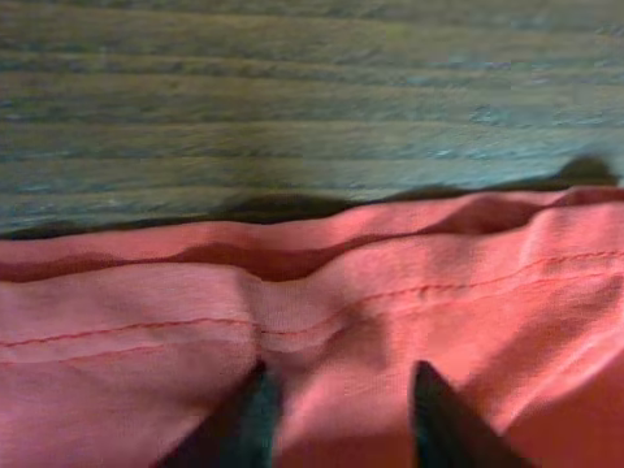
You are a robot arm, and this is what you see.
Give the depth of point (12, 121) relative to the camera. Answer: 7.5 centimetres.
What is the distance between the camera and point (27, 86)? Answer: 7.3 centimetres.
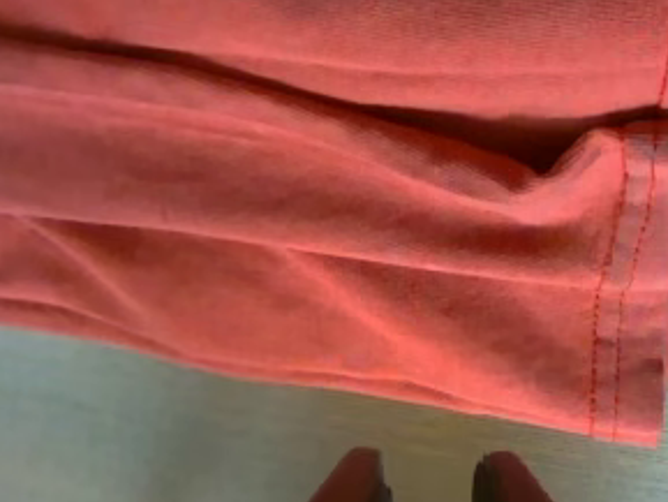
Give the depth of point (88, 493) relative to the camera. Answer: 34.8 centimetres.
What is the distance between the camera and point (130, 244)? Answer: 21.8 centimetres.
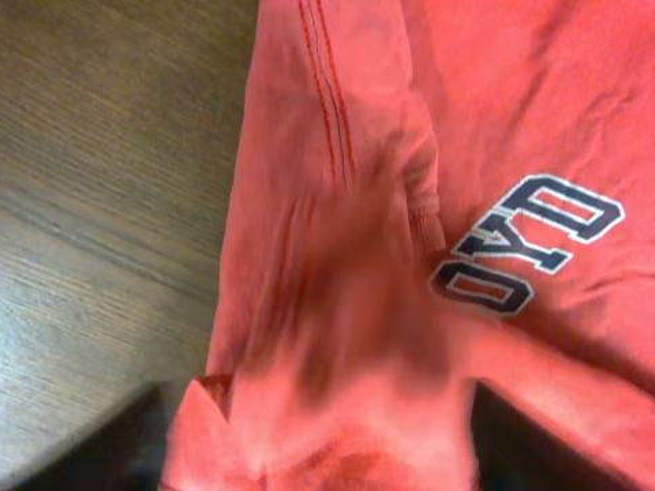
Give the depth of point (92, 463) relative to the camera. Answer: 6.5 centimetres.
What is the distance between the camera and point (363, 207)? Answer: 17.5 centimetres.
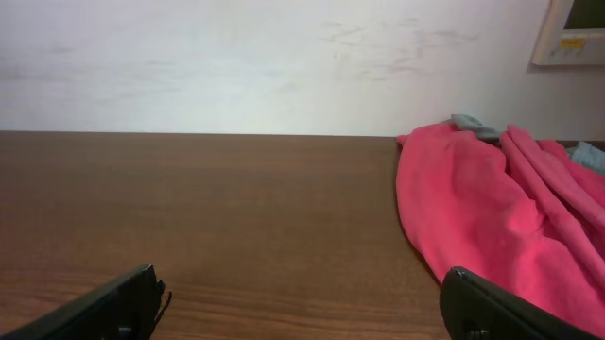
Give the depth of point (130, 89) relative to the camera. Answer: 61.8 centimetres.
What is the distance between the camera and point (190, 211)? Answer: 41.4 centimetres.
